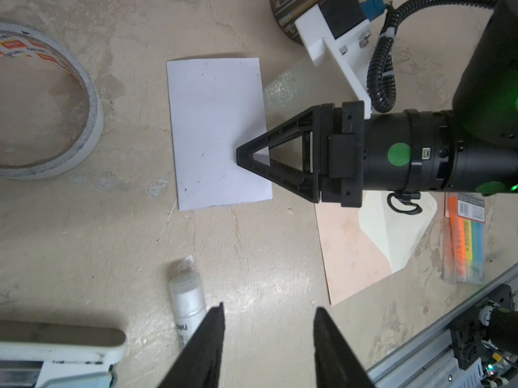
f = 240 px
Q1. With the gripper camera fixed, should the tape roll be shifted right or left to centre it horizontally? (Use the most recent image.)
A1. Right.

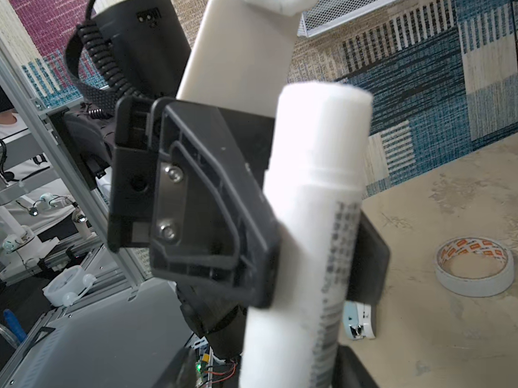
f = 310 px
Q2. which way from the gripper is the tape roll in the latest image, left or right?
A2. Right.

